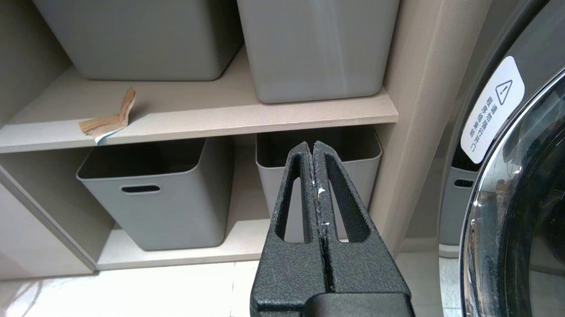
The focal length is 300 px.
What's the distance to pixel (238,247) from the camera position, in centimeters?
Answer: 80.0
What's the additional depth of pixel (255,215) compared with pixel (421,44), in centimeters?
Answer: 46.7
Is the camera more than 20 centimetres away from pixel (266,38)? Write 1 for yes and 0 for no.
Answer: 1
Checking: how far is pixel (52,194) from my camera right now, in centimeters?
Answer: 64.9
Can you estimate how far pixel (266,38) is from pixel (421,44), in centimeters?
Answer: 22.2
Distance from camera to pixel (250,155): does it exceed 40 centimetres? Write 1 for yes and 0 for no.
Answer: 1
Depth reading at pixel (223,33), in centimeters?
Answer: 61.5
I'm wondering how far pixel (255,215) is from pixel (52,194). Use centimeters.
Answer: 48.5
